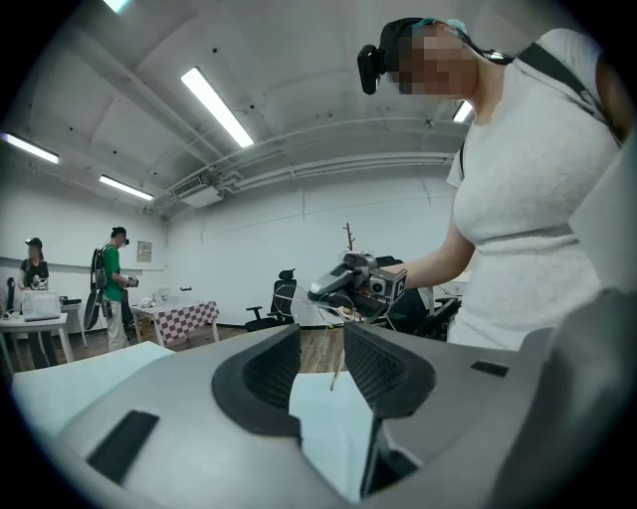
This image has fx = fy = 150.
Point x=354, y=216 lies at roughly 2.8 m from the camera.
Point x=232, y=197 lies at roughly 3.2 m from the camera.
Point x=303, y=261 lies at roughly 2.8 m from the camera.
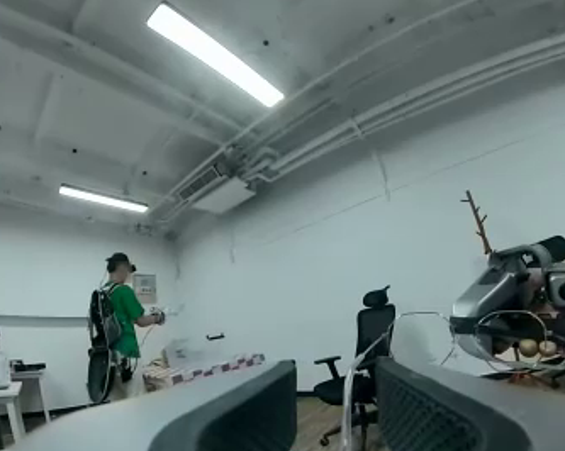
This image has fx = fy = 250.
Point x=409, y=138 lies at roughly 2.7 m from the camera.
Point x=309, y=138 lies at roughly 3.4 m from the camera.
Point x=314, y=161 lies at roughly 3.5 m from the camera.
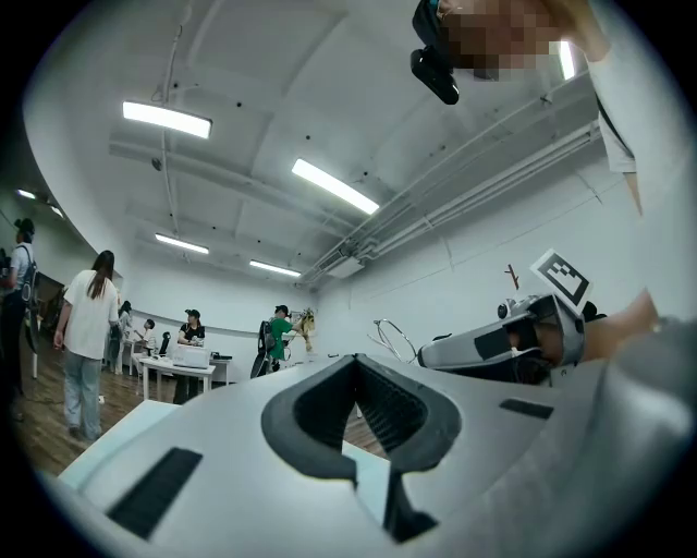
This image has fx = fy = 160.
Point x=304, y=221 lies at roughly 3.0 m from the camera.
Point x=327, y=222 lies at roughly 3.3 m from the camera.
Point x=318, y=239 lies at roughly 3.8 m from the camera.
